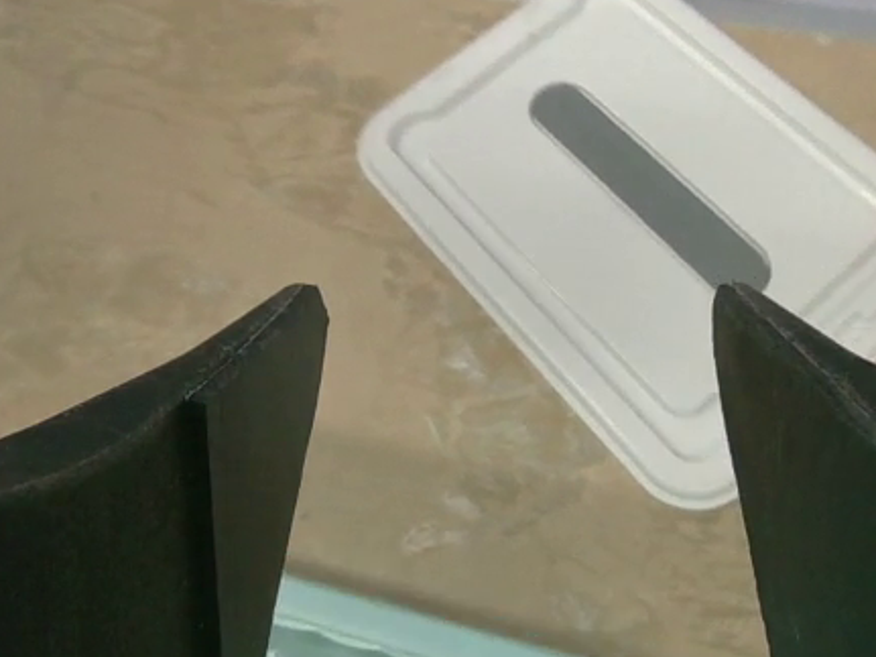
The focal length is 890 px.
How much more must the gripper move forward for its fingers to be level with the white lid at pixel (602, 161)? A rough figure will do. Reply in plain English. Approximately 248 millimetres.
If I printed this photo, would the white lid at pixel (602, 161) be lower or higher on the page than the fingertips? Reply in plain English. In the photo, the white lid at pixel (602, 161) appears higher than the fingertips.
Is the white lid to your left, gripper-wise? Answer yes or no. No.
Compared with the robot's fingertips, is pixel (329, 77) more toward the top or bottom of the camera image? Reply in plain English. Pixel (329, 77) is nearer the top of the camera image than the robot's fingertips.
